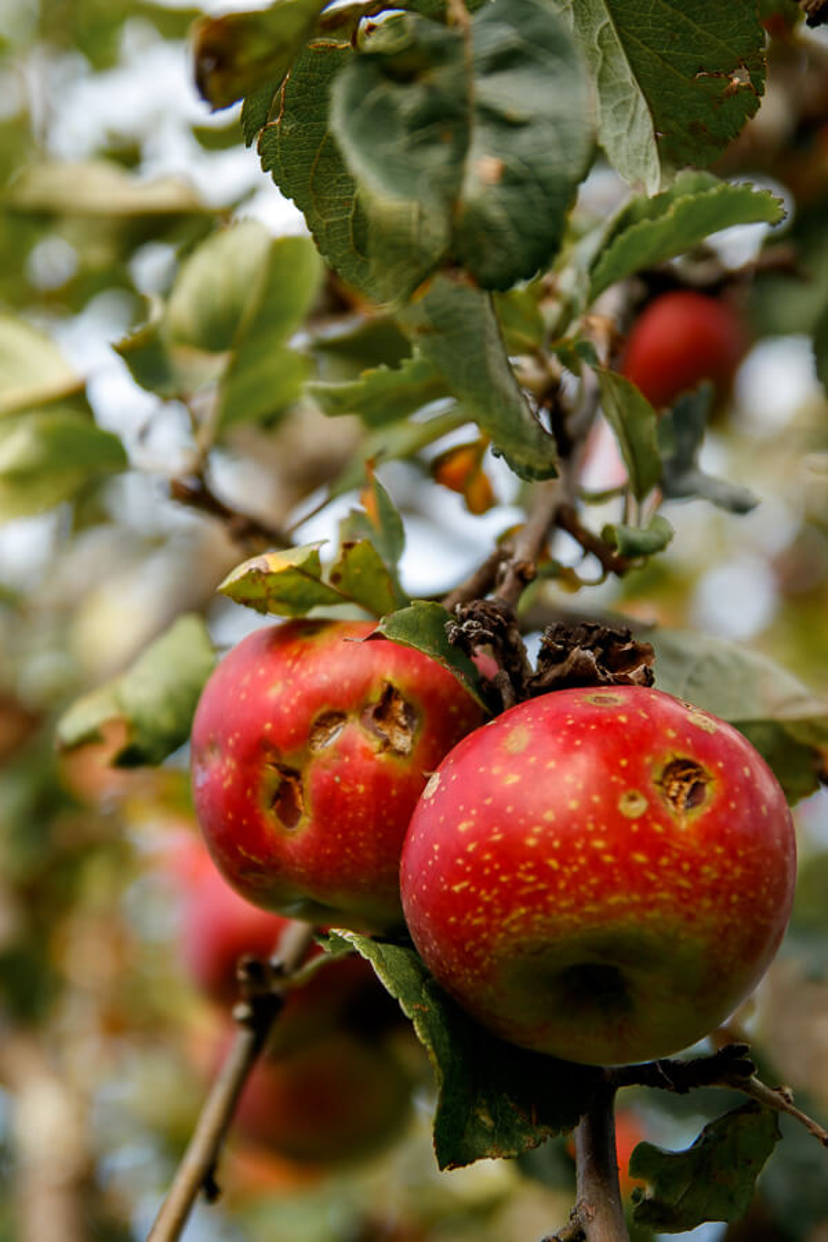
Edge to edge, the ripe red apple near x=599, y=874 spans 7 centimetres.
The twig near x=529, y=543 and the ripe red apple near x=599, y=874 sit about 11 centimetres from each other.
Of the twig near x=529, y=543 and the apple leaf near x=479, y=1070, the more distant from the viewpoint is the twig.
